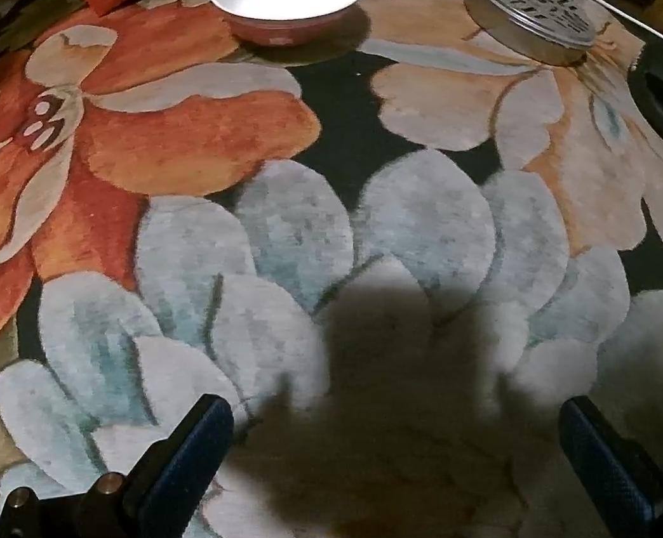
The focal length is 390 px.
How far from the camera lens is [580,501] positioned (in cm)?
16.2

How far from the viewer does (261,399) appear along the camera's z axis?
0.18m

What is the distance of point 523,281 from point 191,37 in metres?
0.30

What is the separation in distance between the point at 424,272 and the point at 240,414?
11.9 centimetres

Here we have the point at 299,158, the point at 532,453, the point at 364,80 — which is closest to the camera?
the point at 532,453

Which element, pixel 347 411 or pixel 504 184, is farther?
pixel 504 184

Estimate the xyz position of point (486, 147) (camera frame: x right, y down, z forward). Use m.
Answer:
(0.101, -0.083, 0.238)

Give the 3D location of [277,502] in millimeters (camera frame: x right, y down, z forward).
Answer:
(-30, 109, 160)

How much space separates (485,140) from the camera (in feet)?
0.79

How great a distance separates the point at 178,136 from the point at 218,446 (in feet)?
0.62

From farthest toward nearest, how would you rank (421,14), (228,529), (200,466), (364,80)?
(421,14)
(364,80)
(228,529)
(200,466)

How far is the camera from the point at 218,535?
0.496 feet

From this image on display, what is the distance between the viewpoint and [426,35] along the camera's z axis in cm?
27.5

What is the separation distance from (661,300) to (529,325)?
0.13m

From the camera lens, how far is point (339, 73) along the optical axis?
24.8cm

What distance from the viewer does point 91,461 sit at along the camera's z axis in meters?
0.16

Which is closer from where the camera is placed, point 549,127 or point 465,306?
point 465,306

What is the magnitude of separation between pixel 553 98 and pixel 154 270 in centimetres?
32.0

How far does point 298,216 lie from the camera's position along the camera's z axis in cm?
20.9

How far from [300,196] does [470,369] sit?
0.428 feet

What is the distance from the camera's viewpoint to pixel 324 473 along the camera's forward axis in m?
0.17

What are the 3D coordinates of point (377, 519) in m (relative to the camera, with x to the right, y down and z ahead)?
(0.018, 0.120, 0.159)

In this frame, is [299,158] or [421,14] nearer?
[299,158]
